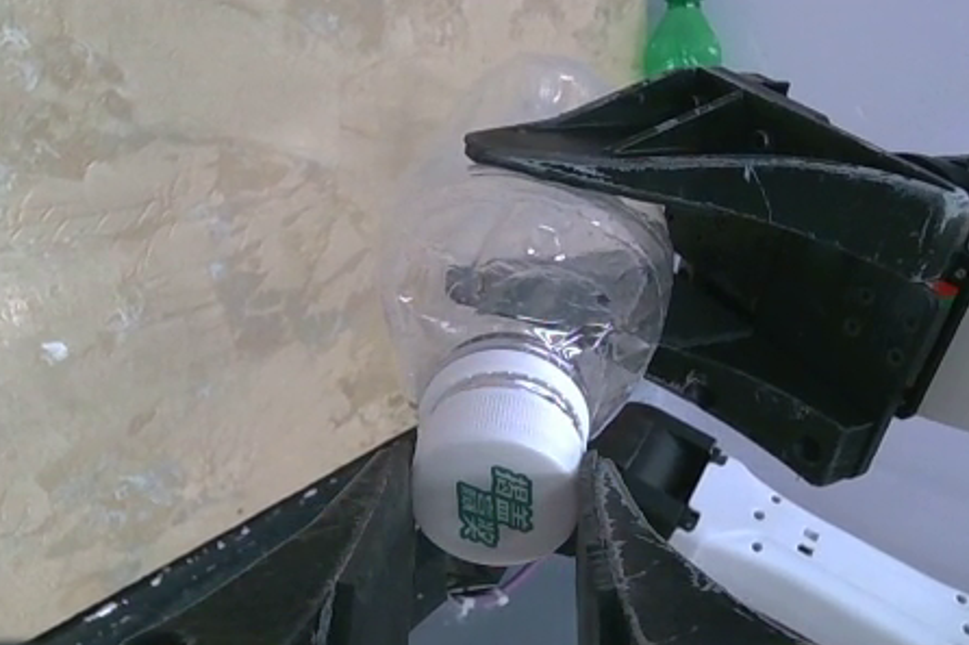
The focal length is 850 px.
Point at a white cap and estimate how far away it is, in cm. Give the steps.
Pixel: (505, 415)
Edge pixels: (488, 564), (511, 350)
Apparent size = sqrt((511 - 488)**2 + (564 - 350)**2) = 215 px
True size ~ 3.7 cm
Distance = focal length * true size / apparent size = 850 * 3.7 / 215 = 14.6 cm
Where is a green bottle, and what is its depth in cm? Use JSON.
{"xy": [683, 40], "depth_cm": 67.4}
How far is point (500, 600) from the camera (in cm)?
59.7
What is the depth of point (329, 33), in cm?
40.6
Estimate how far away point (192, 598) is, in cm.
37.5
